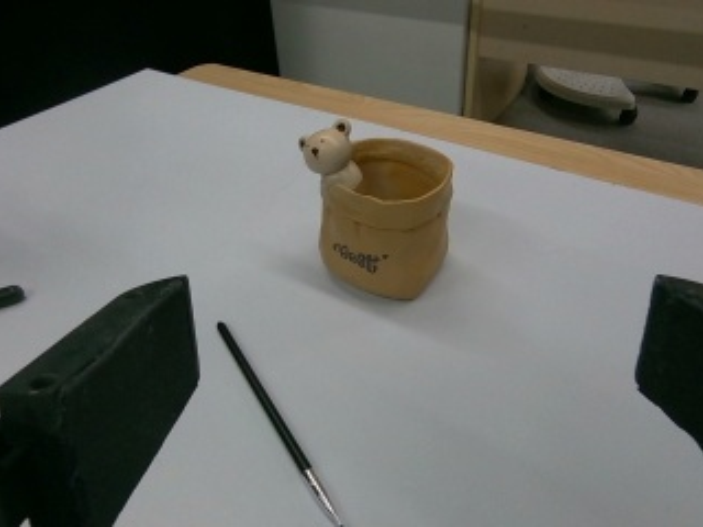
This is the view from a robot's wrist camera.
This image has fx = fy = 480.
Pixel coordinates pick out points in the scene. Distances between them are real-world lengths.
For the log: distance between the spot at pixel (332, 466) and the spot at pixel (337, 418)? 26 millimeters
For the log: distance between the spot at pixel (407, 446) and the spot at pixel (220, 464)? 90 millimeters
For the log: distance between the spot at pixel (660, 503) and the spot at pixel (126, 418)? 227 millimeters
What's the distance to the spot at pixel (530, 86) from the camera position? 1989 millimeters
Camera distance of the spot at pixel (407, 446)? 230 millimeters
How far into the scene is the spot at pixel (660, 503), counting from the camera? 200 millimeters
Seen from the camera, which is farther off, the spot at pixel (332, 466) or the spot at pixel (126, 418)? The spot at pixel (332, 466)
